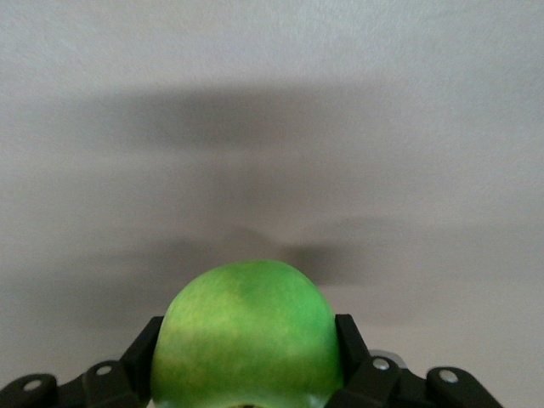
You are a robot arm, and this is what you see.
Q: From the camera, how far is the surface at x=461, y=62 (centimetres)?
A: About 15.8 cm from the camera.
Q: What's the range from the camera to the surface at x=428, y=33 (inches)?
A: Somewhere near 6.1 in.
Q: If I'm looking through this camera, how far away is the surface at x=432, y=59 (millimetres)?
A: The camera is 158 mm from the surface at x=432, y=59.
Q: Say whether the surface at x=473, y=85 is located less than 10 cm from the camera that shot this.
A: No
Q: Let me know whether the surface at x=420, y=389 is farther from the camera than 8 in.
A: No
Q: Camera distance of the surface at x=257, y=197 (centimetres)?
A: About 19.4 cm.
